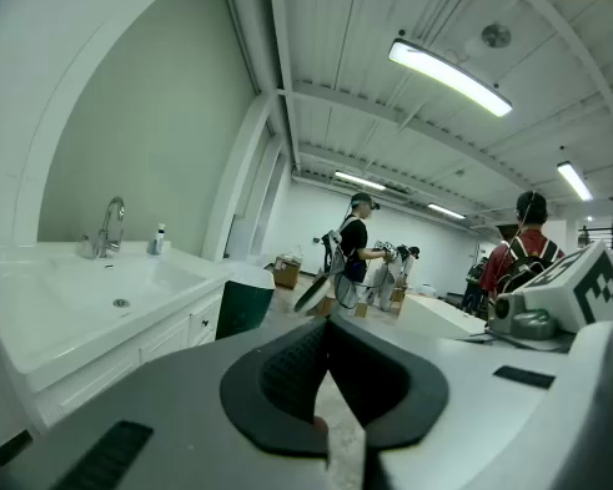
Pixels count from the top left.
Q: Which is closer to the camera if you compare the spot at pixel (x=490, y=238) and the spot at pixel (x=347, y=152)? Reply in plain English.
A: The closer one is the spot at pixel (x=347, y=152).
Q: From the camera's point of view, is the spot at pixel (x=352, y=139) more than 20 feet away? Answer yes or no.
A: no
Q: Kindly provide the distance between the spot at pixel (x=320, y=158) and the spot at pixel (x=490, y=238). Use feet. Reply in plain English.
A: Just about 17.2 feet.
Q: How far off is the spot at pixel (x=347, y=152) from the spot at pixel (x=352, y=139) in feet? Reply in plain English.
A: 1.7 feet or so.
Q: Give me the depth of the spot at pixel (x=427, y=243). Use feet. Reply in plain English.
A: 13.9 feet or so.
